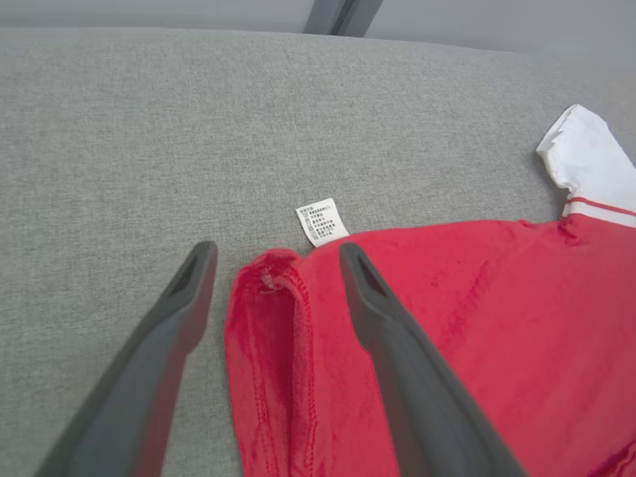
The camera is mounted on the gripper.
Which is nearer to us in this shot, the point at <528, 115> or the point at <412, 341>?
=> The point at <412, 341> is nearer.
Distance of the point at <399, 227> relative to the point at <120, 280>?
=> About 16.6 centimetres, straight-line.
How far does the camera sit from the point at <28, 130>?
=> About 16.8 centimetres.
Which has more distance from the camera: the point at <366, 225> or the point at <271, 432>?
=> The point at <366, 225>.
distance camera the point at <399, 227>
=> Around 21.5 centimetres.
What is the distance between the point at <271, 432> and the point at <412, 341>, measured point to point?
=> Looks like 11.7 centimetres.
